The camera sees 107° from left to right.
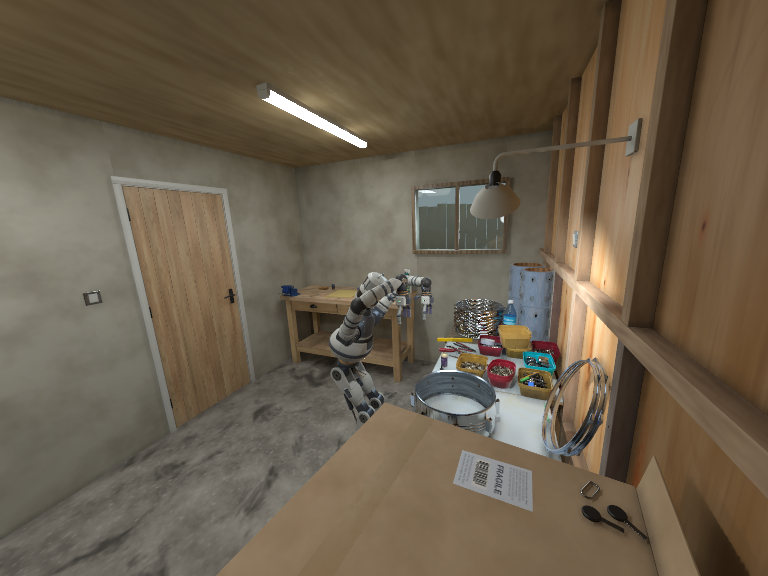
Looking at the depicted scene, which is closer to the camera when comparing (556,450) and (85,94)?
(556,450)

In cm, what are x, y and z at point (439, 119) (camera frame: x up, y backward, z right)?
(127.1, -214.6, 41.9)

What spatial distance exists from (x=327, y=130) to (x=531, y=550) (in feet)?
7.746

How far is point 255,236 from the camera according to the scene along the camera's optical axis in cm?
312.0

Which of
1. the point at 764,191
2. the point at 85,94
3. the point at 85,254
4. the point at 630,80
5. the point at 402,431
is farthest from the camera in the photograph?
the point at 85,254

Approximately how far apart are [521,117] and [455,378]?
2028 mm

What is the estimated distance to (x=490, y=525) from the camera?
51.6 centimetres

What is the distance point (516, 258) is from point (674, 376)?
8.238 feet

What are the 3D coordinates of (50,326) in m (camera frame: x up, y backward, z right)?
(-0.235, -1.737, -2.037)

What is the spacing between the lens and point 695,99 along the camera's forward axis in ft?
1.904

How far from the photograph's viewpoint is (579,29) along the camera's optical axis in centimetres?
118.7

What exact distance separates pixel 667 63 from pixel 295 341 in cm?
353.8

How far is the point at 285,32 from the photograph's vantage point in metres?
1.129

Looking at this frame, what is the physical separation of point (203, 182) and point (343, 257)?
1.638 metres

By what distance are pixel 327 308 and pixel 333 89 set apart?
211.3 cm

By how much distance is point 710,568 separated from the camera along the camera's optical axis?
47.9cm

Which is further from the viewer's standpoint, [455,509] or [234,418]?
[234,418]

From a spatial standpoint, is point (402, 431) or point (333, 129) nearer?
point (402, 431)

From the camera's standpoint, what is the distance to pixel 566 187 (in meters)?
1.716

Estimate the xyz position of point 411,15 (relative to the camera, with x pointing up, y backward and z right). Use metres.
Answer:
(1.021, -1.067, 0.103)

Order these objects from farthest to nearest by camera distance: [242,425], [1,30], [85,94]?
[242,425] → [85,94] → [1,30]

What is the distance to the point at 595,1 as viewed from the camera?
1.036m

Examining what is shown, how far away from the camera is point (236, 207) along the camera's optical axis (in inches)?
113.62
